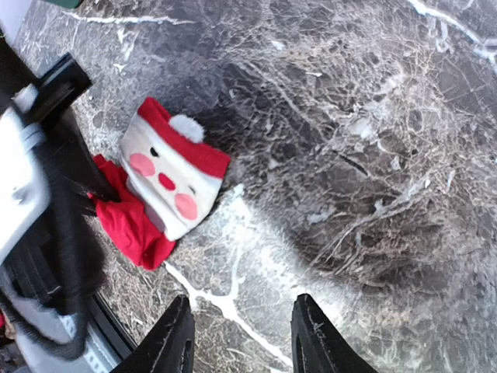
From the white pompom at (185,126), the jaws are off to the right as seen in the photo.
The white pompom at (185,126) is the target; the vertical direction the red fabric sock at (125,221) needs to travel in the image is up.
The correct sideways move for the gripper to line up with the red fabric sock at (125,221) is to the left.
